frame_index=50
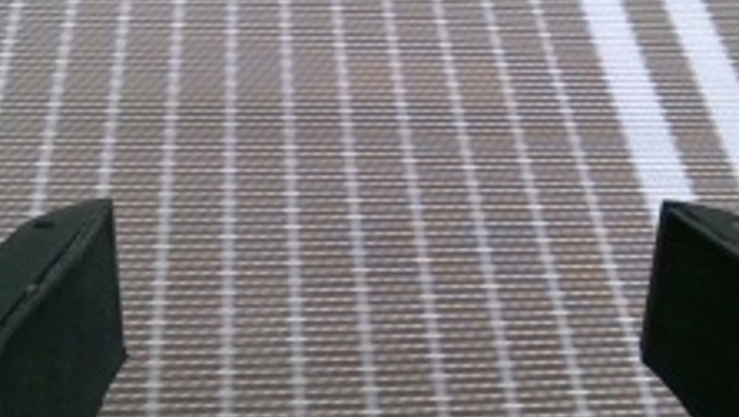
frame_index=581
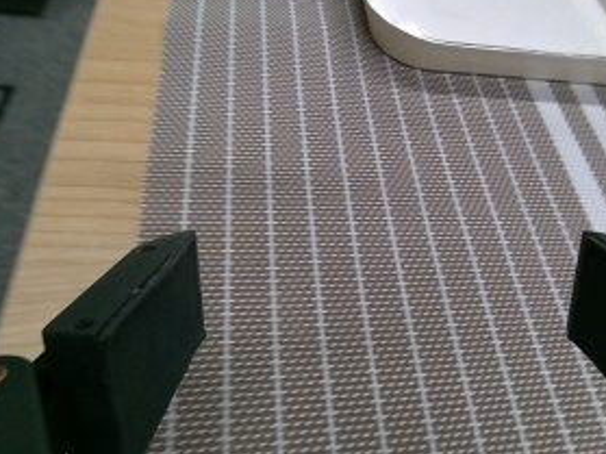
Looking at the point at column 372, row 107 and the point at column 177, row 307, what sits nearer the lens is the point at column 177, row 307.
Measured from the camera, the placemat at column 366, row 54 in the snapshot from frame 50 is seventeen centimetres away.
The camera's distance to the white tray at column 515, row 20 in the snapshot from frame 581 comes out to twenty-two centimetres.
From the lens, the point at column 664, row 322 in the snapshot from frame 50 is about nine centimetres away.
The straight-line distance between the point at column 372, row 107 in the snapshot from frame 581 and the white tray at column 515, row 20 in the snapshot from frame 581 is eleven centimetres.
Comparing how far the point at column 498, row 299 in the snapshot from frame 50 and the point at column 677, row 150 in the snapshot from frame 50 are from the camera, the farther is the point at column 677, row 150 in the snapshot from frame 50.
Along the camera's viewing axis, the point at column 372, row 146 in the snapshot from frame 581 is seventeen centimetres out.
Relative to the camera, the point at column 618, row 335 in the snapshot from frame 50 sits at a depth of fourteen centimetres.
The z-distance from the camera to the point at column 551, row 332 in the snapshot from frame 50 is fourteen centimetres.
